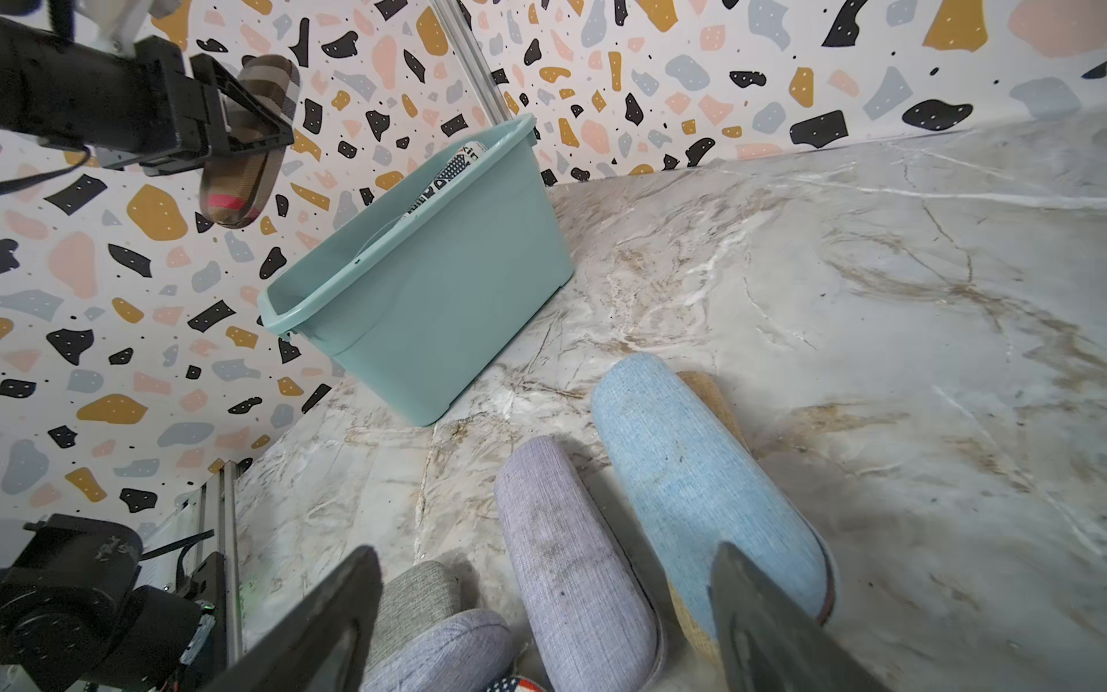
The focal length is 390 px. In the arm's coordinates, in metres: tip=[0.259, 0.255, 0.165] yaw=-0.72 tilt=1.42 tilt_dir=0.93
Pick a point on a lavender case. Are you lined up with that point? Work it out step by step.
Lavender case: at (568, 557)
Spot straight below the gripper: below the picture
Gap right in the picture ≈ -0.042 m
Gap up in the picture ≈ 0.062 m
Picture right, in the arm's axes = (cos(yaw), sin(yaw)) = (cos(-0.72), sin(-0.72)) = (0.752, -0.659)
Picture up, in the arm's axes = (-sin(yaw), cos(yaw)) = (0.659, 0.752)
Move = gap right * picture right + gap up * picture up = -0.042 * (0.752, -0.659) + 0.062 * (0.659, 0.752) = (0.009, 0.074) m
Goal = tip + move = (0.259, 0.255) + (0.009, 0.074) = (0.268, 0.329) m
Length of the move = sqrt(0.009^2 + 0.074^2) = 0.075 m
Lined up (within 0.02 m)? 0.075 >= 0.02, so no
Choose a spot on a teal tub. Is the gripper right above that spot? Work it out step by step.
Teal tub: at (418, 288)
Spot straight below the gripper: below the picture
Gap right in the picture ≈ -0.142 m
Gap up in the picture ≈ 0.271 m
Picture right, in the arm's axes = (cos(yaw), sin(yaw)) = (cos(-0.72), sin(-0.72)) = (0.752, -0.659)
Picture up, in the arm's axes = (-sin(yaw), cos(yaw)) = (0.659, 0.752)
Move = gap right * picture right + gap up * picture up = -0.142 * (0.752, -0.659) + 0.271 * (0.659, 0.752) = (0.072, 0.297) m
Goal = tip + move = (0.259, 0.255) + (0.072, 0.297) = (0.331, 0.552) m
Length of the move = sqrt(0.072^2 + 0.297^2) = 0.306 m
Lined up (within 0.02 m)? 0.306 >= 0.02, so no
